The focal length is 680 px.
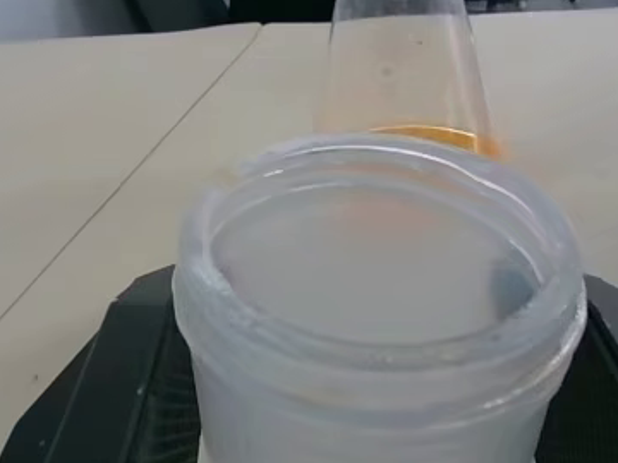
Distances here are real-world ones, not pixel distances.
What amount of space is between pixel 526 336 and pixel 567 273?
12mm

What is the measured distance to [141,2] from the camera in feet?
3.082

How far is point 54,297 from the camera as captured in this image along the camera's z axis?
0.313 metres

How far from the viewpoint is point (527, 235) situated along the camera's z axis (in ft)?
0.265

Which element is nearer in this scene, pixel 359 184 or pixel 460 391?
pixel 460 391

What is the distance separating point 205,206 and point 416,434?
1.49 inches

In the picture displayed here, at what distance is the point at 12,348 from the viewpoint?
284 mm

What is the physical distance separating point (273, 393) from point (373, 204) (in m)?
0.034

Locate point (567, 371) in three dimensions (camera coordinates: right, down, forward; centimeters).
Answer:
(2.8, 1.5, 7.3)

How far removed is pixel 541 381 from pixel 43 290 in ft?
0.959

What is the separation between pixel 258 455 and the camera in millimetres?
71

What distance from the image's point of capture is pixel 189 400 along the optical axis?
0.074 m

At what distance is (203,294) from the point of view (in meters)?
0.069

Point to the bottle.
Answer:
(380, 340)

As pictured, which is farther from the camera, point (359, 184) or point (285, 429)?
point (359, 184)

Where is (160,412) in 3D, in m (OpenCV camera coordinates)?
(-0.014, 0.017, 0.064)

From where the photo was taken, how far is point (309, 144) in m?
0.092
